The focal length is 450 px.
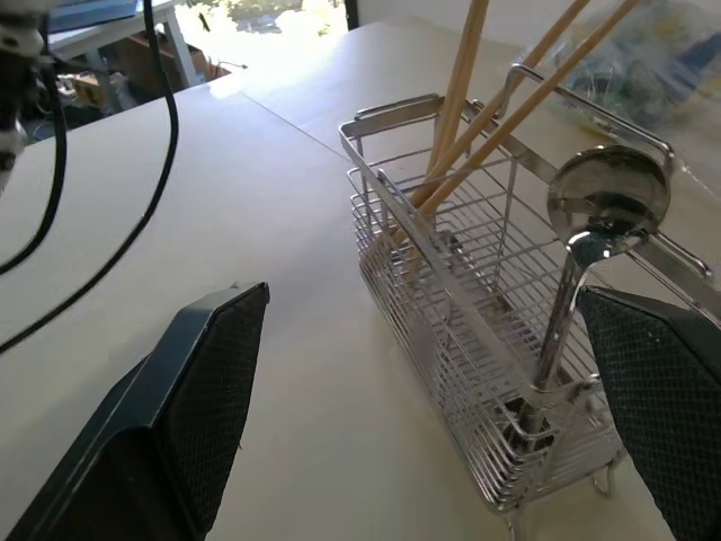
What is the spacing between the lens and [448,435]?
0.269 m

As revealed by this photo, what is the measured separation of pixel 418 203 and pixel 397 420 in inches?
5.52

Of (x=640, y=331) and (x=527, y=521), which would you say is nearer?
(x=640, y=331)

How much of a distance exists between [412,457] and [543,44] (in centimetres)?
23.2

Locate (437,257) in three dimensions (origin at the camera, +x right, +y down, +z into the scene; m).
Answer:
(0.033, -0.005, 0.178)

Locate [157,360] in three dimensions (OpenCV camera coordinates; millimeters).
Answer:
(-29, 13, 65)

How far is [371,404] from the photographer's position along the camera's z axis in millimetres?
293

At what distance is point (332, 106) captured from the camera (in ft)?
2.082

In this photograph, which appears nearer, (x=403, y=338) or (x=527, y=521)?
(x=527, y=521)

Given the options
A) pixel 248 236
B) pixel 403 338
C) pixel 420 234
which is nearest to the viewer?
pixel 420 234

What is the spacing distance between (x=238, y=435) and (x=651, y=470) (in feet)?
0.237

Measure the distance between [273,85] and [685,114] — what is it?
1.823ft

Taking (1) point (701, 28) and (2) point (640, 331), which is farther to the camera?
(1) point (701, 28)

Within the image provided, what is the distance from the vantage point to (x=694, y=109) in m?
0.481

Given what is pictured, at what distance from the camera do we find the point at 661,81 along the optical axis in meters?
0.509

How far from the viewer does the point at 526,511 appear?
232 mm

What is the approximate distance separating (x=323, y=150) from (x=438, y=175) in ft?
0.950

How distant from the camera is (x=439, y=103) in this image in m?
0.280

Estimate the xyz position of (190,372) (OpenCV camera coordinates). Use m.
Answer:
(-0.024, 0.015, 0.064)

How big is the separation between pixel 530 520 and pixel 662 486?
0.188 meters

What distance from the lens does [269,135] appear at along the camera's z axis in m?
0.584

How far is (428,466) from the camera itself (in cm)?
25.8

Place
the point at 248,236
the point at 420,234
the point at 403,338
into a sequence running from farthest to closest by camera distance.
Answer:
the point at 248,236 → the point at 403,338 → the point at 420,234
